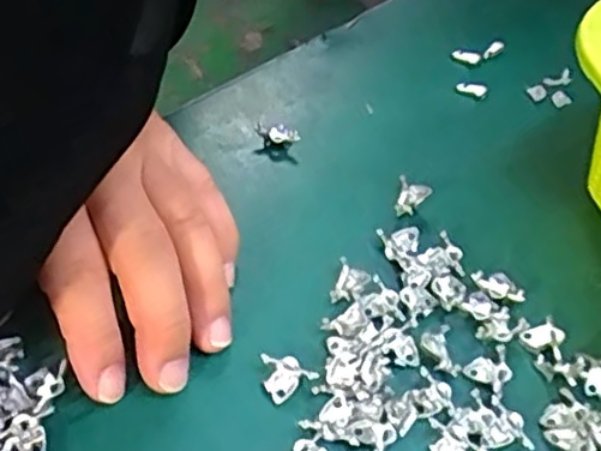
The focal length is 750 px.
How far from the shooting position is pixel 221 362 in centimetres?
24.4

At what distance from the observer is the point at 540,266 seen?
28.1 cm

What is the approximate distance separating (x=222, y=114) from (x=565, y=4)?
19.0 cm

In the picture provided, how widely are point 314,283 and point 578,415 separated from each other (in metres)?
0.09

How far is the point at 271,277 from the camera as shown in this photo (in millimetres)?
272

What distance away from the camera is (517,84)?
1.113 ft

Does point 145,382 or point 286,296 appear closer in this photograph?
point 145,382

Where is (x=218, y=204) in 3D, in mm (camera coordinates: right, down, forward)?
(-29, -7, 263)

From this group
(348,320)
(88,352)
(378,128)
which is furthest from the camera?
(378,128)

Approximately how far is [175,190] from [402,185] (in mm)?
92

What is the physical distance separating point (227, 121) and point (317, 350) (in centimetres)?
11.0

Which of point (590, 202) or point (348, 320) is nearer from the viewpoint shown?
point (348, 320)

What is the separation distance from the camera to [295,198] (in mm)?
296

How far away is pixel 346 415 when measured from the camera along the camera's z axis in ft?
0.76

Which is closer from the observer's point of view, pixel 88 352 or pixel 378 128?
pixel 88 352

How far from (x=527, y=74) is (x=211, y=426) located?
214mm

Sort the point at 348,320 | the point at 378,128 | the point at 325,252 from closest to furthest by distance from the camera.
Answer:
the point at 348,320
the point at 325,252
the point at 378,128

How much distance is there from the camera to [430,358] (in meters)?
0.25

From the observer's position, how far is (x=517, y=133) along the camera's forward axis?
323 mm

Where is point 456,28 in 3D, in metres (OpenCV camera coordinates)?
(0.074, -0.094, 0.360)

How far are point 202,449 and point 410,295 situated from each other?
0.09m

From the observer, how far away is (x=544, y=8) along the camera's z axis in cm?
37.8

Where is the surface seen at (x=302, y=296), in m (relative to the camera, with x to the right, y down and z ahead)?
(0.001, 0.025, 0.267)
